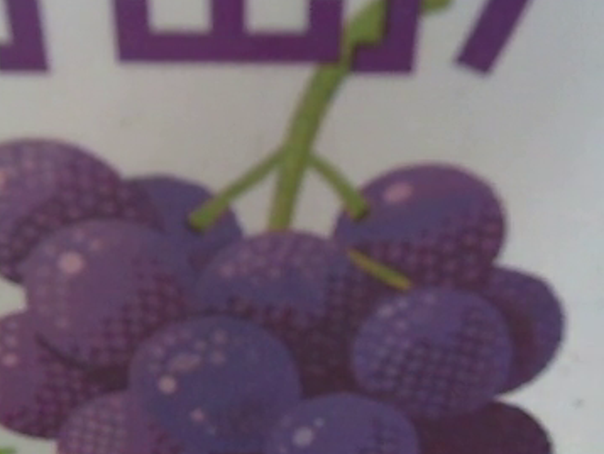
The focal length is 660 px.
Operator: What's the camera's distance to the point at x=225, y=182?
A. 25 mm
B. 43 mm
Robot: B.
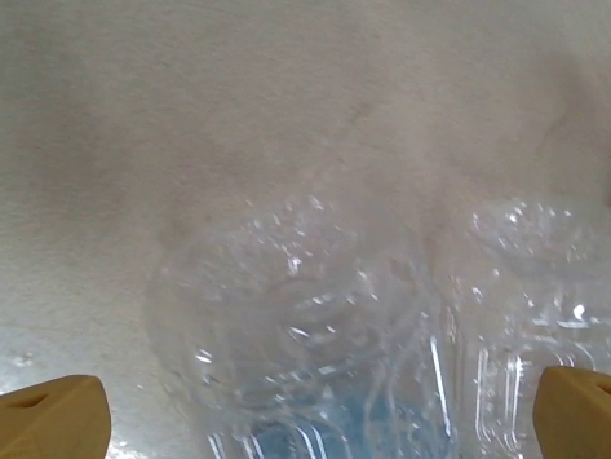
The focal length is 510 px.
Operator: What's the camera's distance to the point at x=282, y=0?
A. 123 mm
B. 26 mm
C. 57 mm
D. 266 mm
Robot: A.
